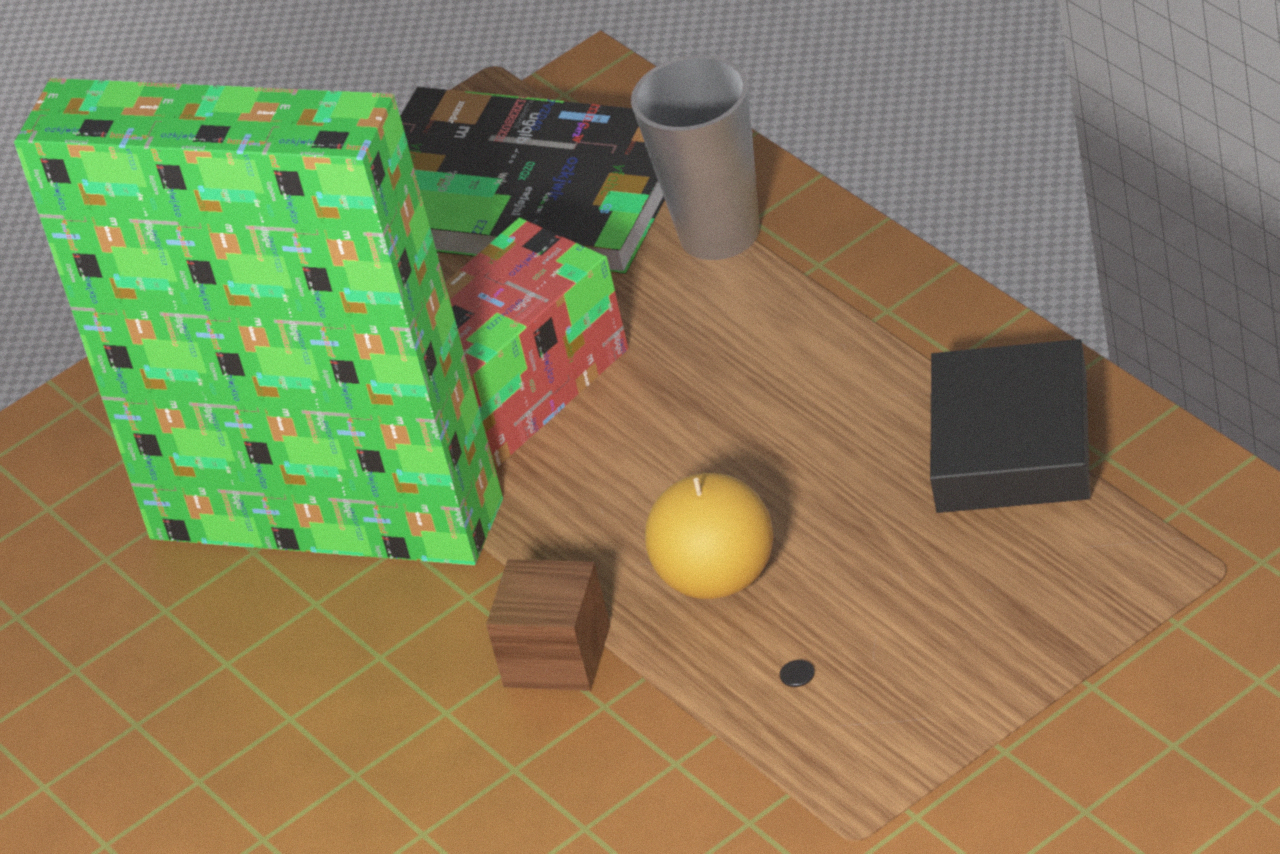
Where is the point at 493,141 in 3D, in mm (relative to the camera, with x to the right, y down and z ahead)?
(-87, -169, 2760)

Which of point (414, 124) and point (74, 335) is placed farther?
point (74, 335)

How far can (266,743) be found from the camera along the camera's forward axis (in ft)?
8.058

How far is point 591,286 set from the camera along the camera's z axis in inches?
101.75

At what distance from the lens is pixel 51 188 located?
241.0 cm

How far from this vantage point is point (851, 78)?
13.794ft

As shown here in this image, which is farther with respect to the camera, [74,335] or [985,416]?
[74,335]

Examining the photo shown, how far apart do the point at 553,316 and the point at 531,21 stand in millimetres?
1810

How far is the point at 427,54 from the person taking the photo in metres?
4.340

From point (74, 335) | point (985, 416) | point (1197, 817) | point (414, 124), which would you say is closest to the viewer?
point (1197, 817)

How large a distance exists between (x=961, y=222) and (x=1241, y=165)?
98.3cm

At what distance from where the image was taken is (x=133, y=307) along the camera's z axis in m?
2.456

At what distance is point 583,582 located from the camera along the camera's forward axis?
2432 millimetres

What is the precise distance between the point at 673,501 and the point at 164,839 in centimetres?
31.7

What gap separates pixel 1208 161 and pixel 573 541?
73.6 cm

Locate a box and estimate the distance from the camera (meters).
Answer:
[1009,426], 2.492 meters

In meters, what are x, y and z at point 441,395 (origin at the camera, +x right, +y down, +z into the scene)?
(-0.104, -0.017, 2.459)

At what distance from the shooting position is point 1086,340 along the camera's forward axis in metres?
3.895
